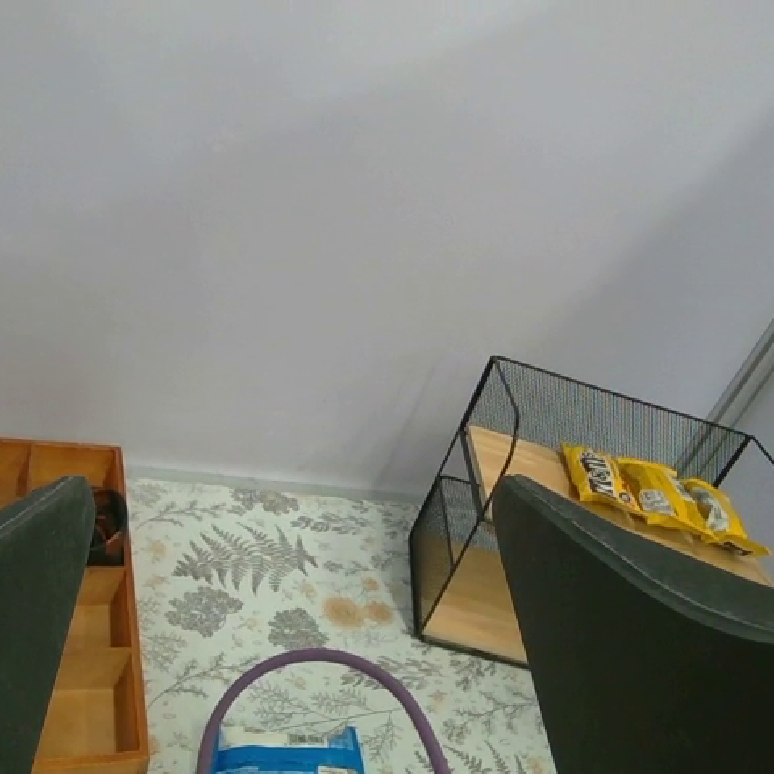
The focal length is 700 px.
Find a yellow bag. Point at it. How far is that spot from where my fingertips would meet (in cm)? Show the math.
Where the fingertips would meet: pixel (296, 482), depth ≈ 14.9 cm
Yellow bag: pixel (713, 503), depth ≈ 67.3 cm
Ahead = object depth − fingertip depth = 67.3 − 14.9 = 52.4 cm
Right of the fingertips ≈ 40.1 cm
Down from the fingertips ≈ 8.8 cm
Straight-line distance = √(ahead² + right² + down²) = √(52.4² + 40.1² + 8.8²) = 66.6 cm
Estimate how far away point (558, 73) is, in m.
0.659
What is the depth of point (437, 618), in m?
0.680
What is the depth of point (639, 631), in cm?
8.8
